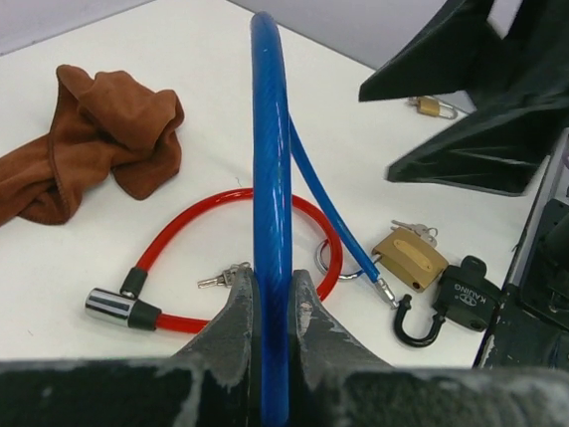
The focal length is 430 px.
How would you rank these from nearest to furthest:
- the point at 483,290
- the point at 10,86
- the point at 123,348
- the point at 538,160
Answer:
1. the point at 538,160
2. the point at 123,348
3. the point at 483,290
4. the point at 10,86

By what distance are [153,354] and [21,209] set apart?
0.205 m

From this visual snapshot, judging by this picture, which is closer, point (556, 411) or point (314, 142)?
point (556, 411)

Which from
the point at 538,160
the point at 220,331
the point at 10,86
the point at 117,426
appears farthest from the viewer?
the point at 10,86

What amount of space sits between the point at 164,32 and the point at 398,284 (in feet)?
1.814

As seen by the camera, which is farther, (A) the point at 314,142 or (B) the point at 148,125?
(A) the point at 314,142

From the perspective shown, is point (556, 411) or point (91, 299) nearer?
point (556, 411)

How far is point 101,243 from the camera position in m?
0.420

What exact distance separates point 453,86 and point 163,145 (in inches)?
12.77

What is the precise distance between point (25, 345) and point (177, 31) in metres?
0.553

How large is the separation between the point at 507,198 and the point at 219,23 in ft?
1.793

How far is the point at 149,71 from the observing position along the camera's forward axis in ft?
2.057

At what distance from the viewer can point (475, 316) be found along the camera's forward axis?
0.407 metres

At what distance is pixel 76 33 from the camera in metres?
0.663

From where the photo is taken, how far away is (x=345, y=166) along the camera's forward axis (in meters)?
0.553

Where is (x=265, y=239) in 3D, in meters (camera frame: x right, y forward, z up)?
(-0.006, 0.128, -0.008)

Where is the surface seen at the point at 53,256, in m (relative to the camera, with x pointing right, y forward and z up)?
(-0.218, 0.402, -0.040)

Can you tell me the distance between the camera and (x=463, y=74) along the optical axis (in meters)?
0.296

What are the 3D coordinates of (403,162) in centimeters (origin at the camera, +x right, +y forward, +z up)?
(6.8, 24.6, 2.9)

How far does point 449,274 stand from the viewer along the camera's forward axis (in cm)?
43.0

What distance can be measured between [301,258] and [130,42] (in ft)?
1.518

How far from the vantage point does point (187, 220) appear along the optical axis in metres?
0.450

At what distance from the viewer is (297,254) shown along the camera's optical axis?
0.447 m
